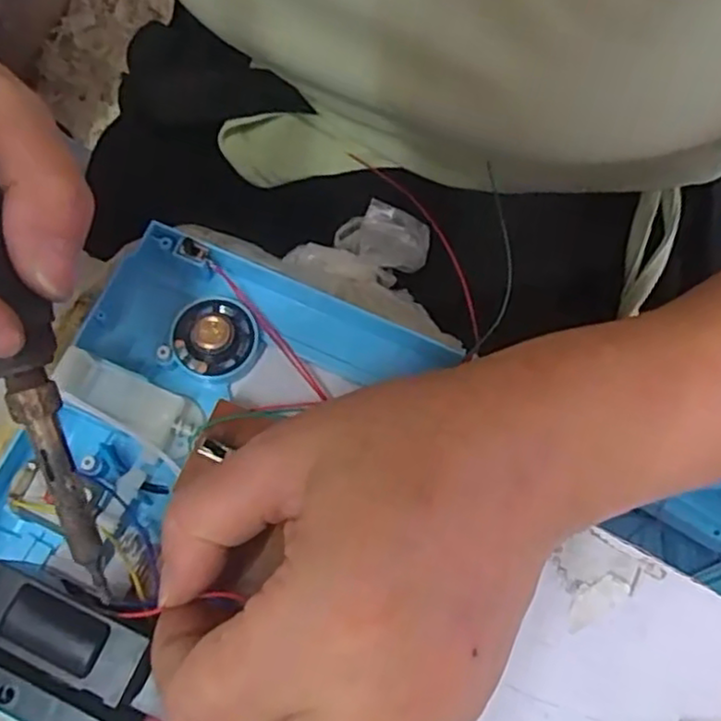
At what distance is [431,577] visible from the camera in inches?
6.01

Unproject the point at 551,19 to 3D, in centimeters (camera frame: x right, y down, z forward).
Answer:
(5.3, -9.7, 20.2)

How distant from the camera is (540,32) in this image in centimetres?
20.5

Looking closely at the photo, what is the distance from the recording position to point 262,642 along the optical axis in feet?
0.47

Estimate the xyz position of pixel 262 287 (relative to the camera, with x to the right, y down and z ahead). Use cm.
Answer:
(-3.7, -2.6, 25.0)

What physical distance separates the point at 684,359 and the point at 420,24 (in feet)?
0.41

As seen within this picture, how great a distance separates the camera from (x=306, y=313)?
0.25 meters

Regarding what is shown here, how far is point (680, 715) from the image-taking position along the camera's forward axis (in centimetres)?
24.7

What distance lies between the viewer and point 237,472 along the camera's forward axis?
0.584 ft

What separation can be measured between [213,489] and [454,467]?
0.06m

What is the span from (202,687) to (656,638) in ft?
0.59

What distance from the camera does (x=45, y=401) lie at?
0.559 ft

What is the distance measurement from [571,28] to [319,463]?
143 millimetres

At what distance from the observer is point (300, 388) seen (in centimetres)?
24.8

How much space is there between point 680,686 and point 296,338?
0.19 m

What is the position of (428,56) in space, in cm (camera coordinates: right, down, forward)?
(2.1, -9.5, 22.1)

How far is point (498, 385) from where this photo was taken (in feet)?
0.60

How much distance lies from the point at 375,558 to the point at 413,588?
11 millimetres
